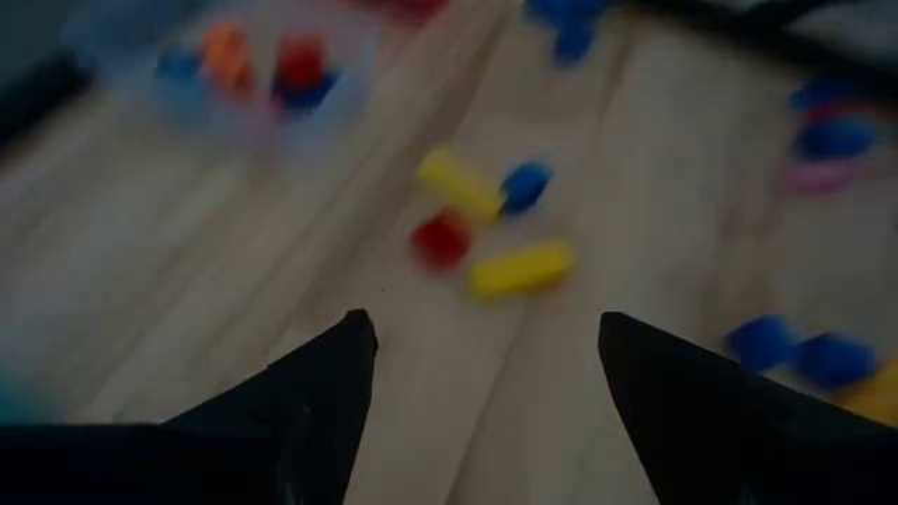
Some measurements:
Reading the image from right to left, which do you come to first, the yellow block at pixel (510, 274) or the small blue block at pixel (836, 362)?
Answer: the small blue block
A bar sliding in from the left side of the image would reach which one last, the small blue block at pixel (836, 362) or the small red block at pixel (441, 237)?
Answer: the small blue block
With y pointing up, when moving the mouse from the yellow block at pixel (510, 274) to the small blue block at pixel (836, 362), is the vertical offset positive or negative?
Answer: negative
